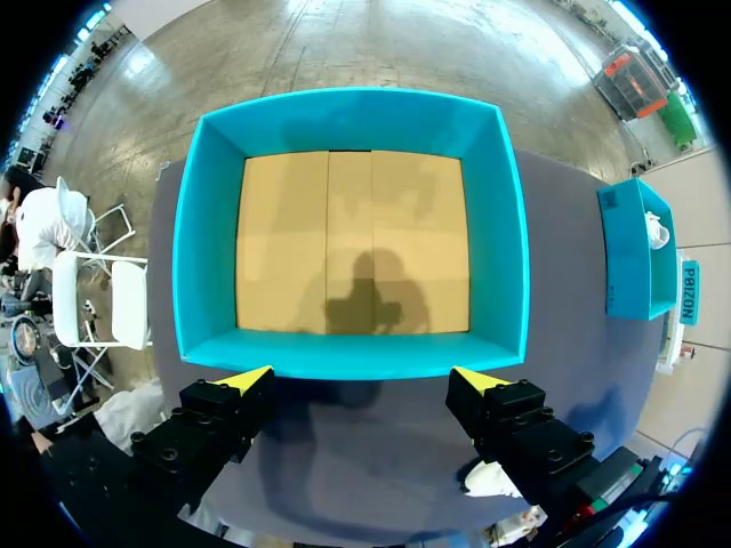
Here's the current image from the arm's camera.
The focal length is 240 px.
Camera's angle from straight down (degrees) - 1°
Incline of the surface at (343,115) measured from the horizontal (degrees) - 87°
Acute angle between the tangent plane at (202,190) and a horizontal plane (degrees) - 88°
